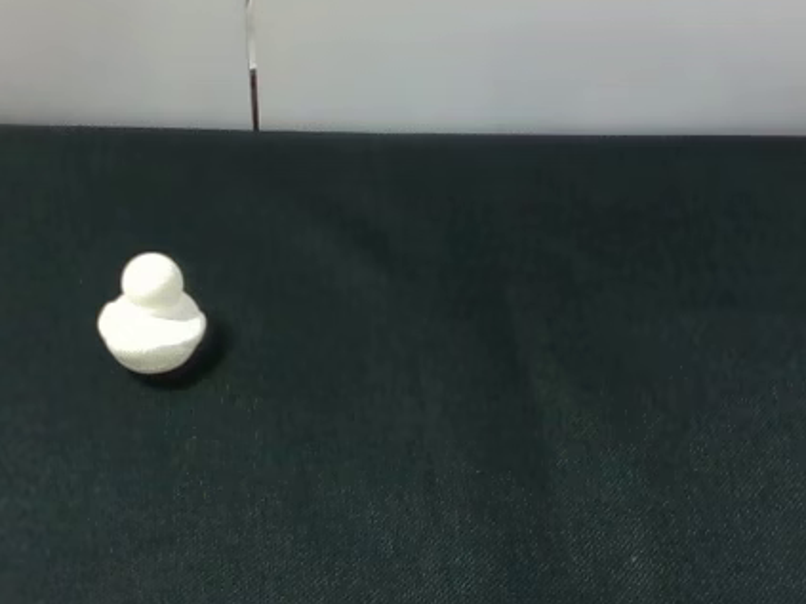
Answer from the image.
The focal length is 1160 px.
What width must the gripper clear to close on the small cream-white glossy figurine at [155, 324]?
1.6 inches

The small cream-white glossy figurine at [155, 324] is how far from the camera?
20.0 inches

